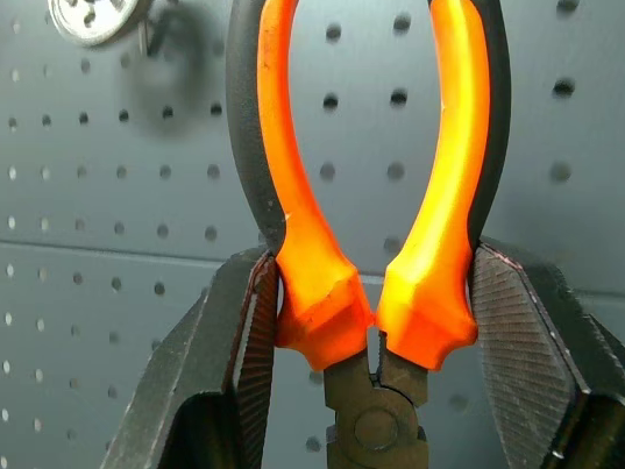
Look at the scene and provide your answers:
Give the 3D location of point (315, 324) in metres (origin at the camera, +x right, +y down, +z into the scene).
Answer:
(0.001, 0.017, 0.087)

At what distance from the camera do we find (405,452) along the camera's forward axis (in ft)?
0.292

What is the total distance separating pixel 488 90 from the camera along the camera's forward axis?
8.1 centimetres

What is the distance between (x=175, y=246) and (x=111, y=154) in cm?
5.8

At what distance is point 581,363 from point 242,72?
0.226ft

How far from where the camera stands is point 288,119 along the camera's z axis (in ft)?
0.271

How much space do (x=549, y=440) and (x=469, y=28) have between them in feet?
0.222

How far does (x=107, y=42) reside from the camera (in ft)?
0.646

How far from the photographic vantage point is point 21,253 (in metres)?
0.250

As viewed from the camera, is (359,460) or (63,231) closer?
(359,460)

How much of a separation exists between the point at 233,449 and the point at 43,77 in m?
0.246

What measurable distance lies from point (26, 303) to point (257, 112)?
230 millimetres

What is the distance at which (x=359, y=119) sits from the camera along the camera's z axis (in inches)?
6.74

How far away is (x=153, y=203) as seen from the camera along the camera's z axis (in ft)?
0.698

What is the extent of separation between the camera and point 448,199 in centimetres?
8.4

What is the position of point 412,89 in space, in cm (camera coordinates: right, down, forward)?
(3.6, -5.3, 16.3)

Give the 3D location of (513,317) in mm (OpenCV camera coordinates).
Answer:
(33, 13, 73)

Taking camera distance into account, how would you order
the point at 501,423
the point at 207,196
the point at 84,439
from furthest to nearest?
the point at 84,439 > the point at 207,196 > the point at 501,423

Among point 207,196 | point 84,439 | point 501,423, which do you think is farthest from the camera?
point 84,439

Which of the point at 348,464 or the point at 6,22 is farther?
the point at 6,22

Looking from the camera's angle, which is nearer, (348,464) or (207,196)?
(348,464)

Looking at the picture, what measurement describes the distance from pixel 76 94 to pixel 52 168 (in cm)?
4.0

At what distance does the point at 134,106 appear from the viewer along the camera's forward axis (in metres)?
0.216
